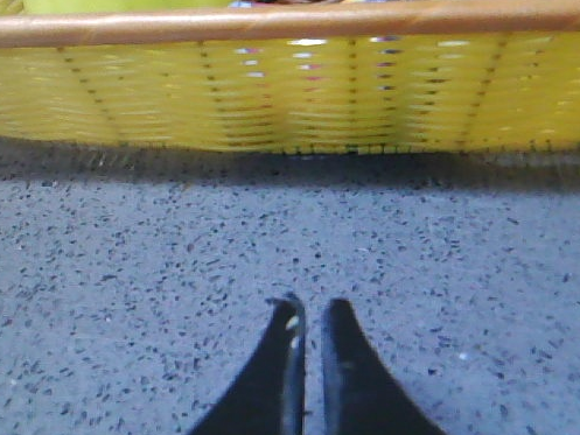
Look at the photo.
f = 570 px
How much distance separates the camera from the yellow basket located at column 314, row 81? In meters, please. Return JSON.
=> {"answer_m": 0.182}
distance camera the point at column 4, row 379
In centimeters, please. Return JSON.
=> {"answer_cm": 16.3}
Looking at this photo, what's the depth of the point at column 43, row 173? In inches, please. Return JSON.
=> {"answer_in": 9.2}
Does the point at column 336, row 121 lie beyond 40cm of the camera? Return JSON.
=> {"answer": false}
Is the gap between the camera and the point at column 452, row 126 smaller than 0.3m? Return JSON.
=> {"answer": true}
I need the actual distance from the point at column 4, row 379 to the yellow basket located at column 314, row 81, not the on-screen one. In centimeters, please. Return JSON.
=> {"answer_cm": 12.5}
